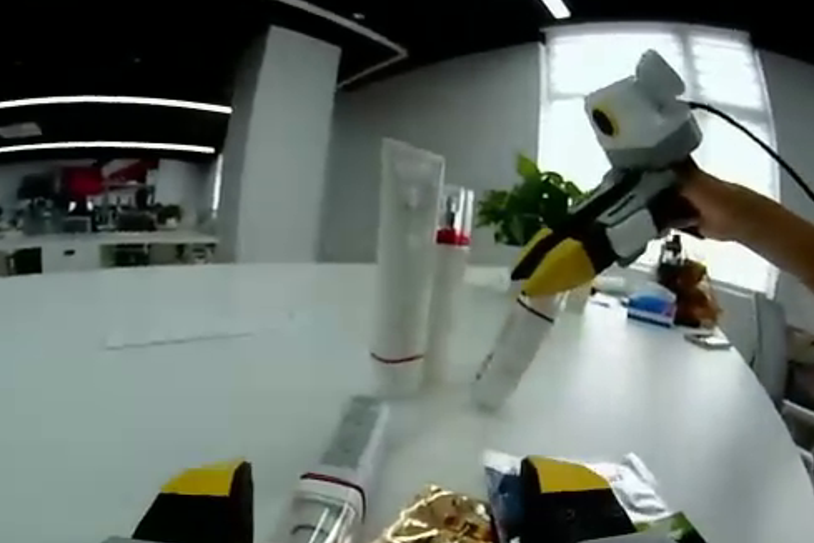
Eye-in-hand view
Tap the green packet near 633,485 on its side nearest the tall white tube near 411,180. Does it scoot left or right as the camera sees it?
right
Would sliding the green packet near 633,485 rightward in the image start closing the horizontal gap to the tall white tube?
no
Working up from the photo's lower edge, would the tall white tube be met sooner than the gold packet near 440,538?
no
If a sensor reports each object's distance from the lens in meters, which reading would be higher, the tall white tube or the green packet near 633,485?
the tall white tube
